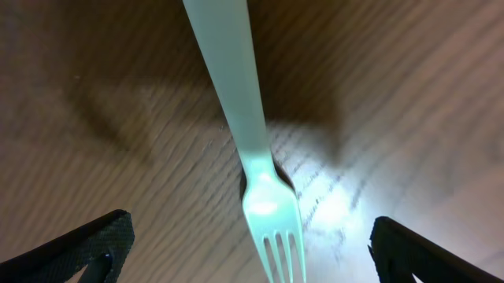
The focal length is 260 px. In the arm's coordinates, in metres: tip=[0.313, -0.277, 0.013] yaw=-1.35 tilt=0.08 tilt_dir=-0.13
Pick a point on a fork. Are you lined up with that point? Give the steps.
Fork: pixel (217, 16)
Going straight down, the gripper lands at: (248, 201)
Gap right in the picture ≈ -0.010 m
Gap up in the picture ≈ 0.075 m
Picture right, in the arm's axes = (cos(yaw), sin(yaw)) = (cos(-1.35), sin(-1.35)) = (0.219, -0.976)
Picture up, in the arm's axes = (-sin(yaw), cos(yaw)) = (0.976, 0.219)
Move = gap right × picture right + gap up × picture up = -0.010 × (0.219, -0.976) + 0.075 × (0.976, 0.219) = (0.071, 0.026) m
New position = tip + move = (0.313, -0.277) + (0.071, 0.026) = (0.384, -0.251) m
Distance to move = √(0.071² + 0.026²) = 0.076 m
Lined up (within 0.02 m)? 0.076 ≥ 0.02, so no
